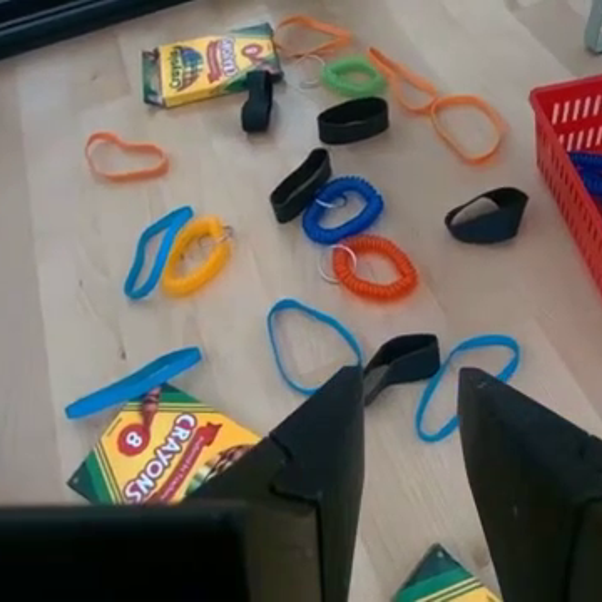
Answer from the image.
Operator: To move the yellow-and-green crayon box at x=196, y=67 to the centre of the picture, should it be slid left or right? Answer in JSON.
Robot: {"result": "right"}
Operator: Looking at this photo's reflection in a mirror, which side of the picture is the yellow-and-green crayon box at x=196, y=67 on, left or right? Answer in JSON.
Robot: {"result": "right"}
